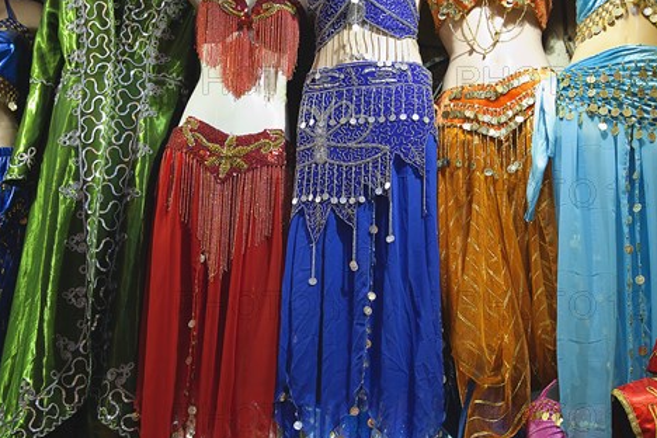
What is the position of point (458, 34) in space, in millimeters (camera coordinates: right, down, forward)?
(347, -493, 2698)

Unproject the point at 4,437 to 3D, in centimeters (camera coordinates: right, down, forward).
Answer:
(-80, 54, 248)

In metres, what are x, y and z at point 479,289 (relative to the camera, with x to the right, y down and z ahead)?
(0.36, 0.17, 2.39)

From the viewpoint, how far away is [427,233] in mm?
2449

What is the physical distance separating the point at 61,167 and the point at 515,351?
50.6 inches

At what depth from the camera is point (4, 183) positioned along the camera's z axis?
2789 millimetres

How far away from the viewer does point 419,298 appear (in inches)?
94.6

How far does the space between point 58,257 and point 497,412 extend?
1.18 metres

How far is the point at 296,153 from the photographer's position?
102 inches

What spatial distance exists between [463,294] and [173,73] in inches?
41.4

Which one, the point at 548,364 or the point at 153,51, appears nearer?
the point at 548,364

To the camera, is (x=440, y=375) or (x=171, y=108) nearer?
(x=440, y=375)

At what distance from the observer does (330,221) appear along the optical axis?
98.1 inches

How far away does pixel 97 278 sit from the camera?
8.61 feet

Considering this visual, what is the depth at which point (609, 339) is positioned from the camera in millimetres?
2233

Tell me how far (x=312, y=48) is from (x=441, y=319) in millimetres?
940

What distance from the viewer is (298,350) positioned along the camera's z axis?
7.96 feet

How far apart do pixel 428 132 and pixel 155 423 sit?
0.99 meters

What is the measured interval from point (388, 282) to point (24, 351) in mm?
952

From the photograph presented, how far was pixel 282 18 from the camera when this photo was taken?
275cm
